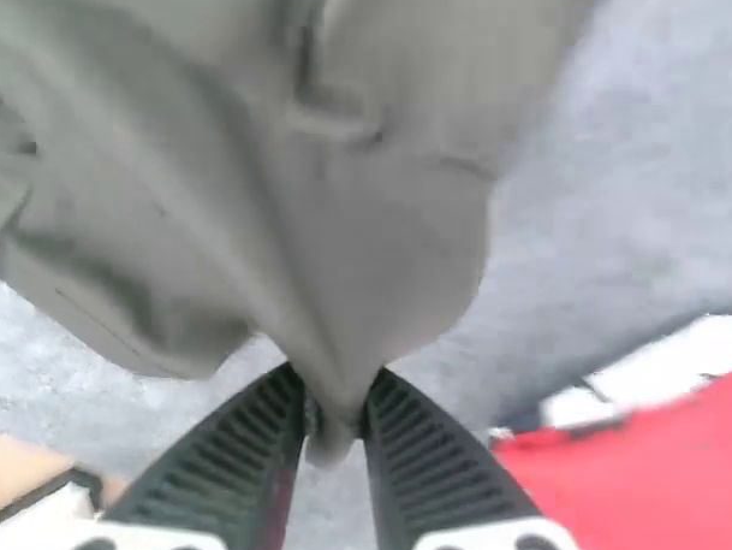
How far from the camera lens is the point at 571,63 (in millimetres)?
198

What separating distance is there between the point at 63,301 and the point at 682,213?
24.8 centimetres

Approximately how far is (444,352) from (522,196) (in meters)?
0.075

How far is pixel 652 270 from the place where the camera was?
0.777 ft

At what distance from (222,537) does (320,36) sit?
0.511 ft

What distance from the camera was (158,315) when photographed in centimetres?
21.1

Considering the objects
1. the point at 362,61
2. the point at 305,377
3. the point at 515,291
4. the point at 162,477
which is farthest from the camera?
the point at 515,291

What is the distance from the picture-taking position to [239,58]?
182 mm

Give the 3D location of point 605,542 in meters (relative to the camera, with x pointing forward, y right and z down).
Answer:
(0.225, 0.097, 0.109)

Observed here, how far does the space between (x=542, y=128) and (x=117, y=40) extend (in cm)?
15.2

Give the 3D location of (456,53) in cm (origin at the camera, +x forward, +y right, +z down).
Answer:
(18.3, 3.0, -7.4)

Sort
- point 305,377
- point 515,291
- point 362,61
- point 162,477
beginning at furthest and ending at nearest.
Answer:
point 515,291 → point 362,61 → point 305,377 → point 162,477

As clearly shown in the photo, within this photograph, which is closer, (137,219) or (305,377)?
(305,377)

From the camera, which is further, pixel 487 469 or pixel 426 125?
pixel 426 125

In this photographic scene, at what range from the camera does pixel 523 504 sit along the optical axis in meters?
0.085

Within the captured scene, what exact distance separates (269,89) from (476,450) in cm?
14.0

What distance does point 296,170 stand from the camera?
19.1cm

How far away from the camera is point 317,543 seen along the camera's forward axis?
0.914ft

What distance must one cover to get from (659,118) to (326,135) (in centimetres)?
13.0

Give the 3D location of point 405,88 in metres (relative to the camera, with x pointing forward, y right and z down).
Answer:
(0.186, 0.013, -0.063)

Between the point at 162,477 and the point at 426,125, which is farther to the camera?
the point at 426,125

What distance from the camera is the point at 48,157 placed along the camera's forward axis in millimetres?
194

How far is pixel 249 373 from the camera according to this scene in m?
0.238
